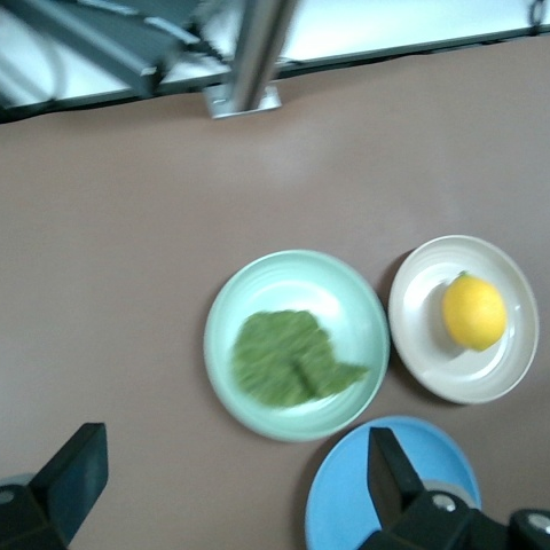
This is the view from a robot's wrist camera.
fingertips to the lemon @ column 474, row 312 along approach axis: 33.9 cm
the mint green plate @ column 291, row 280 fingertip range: 35.3 cm
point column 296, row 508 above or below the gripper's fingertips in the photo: below
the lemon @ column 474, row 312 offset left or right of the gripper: right by 24.7 cm
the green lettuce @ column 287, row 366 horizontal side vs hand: right
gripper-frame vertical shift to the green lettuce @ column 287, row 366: down by 5.7 cm
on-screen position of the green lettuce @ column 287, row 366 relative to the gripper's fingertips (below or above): above
